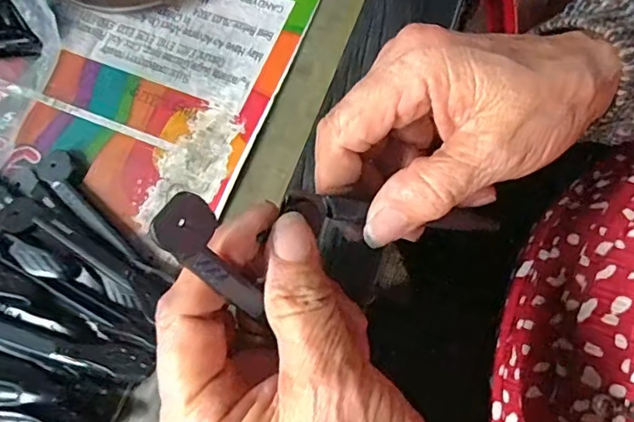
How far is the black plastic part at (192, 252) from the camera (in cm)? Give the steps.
Edges: (152, 220), (263, 316)
Real size ~ 4.3 cm
Apparent size = sqrt((263 - 152)**2 + (316 - 220)**2) = 147 px
Focal length ~ 530 px
Distance = focal length * real size / apparent size = 530 * 4.3 / 147 = 15.5 cm
